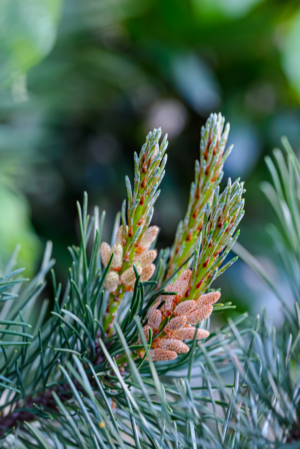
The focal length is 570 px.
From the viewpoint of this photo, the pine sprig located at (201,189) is 9.9 inches away.
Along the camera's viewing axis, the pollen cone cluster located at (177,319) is 8.9 inches out.
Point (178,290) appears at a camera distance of 9.1 inches.
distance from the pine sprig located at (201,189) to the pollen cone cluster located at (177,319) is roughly 2.4 inches
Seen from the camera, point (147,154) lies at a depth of 9.0 inches.
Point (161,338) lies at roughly 9.3 inches from the camera.
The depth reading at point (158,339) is 9.3 inches.
